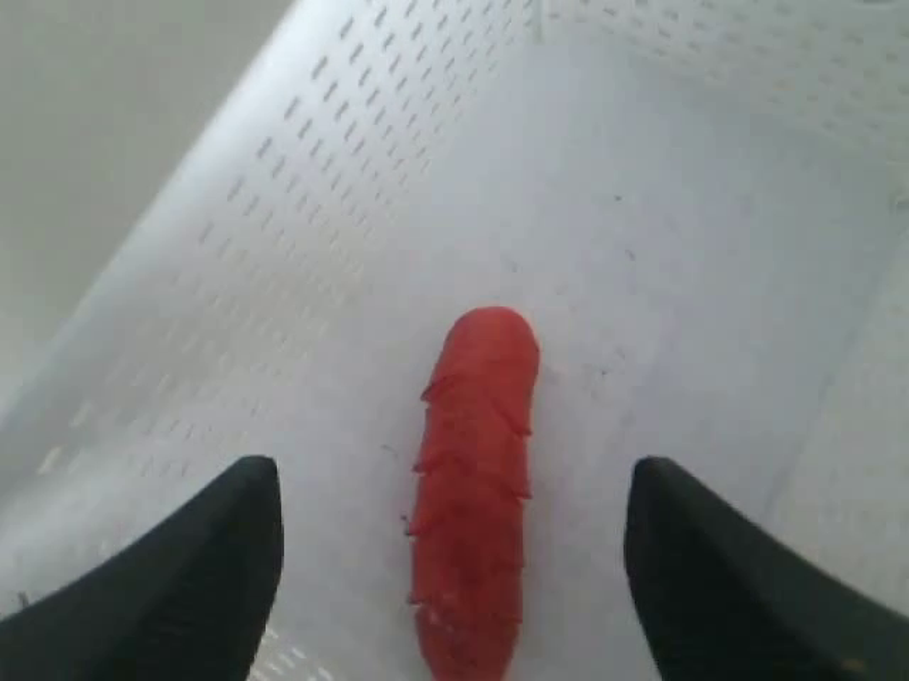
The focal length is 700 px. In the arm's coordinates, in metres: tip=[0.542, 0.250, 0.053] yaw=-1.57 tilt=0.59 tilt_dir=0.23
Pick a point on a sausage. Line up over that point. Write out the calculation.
Sausage: pixel (476, 385)
Where the gripper would land: (484, 496)
Offset right in the image ≈ -0.003 m
Offset up in the image ≈ 0.027 m
Image right, in the arm's axes = (cos(yaw), sin(yaw)) = (cos(-1.57), sin(-1.57)) = (0.001, -1.000)
Image up, in the arm's axes = (-sin(yaw), cos(yaw)) = (1.000, 0.001)
Move = offset right * image right + offset up * image up = -0.003 * (0.001, -1.000) + 0.027 * (1.000, 0.001) = (0.027, 0.003) m
Goal = tip + move = (0.542, 0.250) + (0.027, 0.003) = (0.569, 0.253) m
Distance to move = sqrt(0.027^2 + 0.003^2) = 0.027 m
Lined up before the move (within 0.02 m)? 0.027 >= 0.02, so no
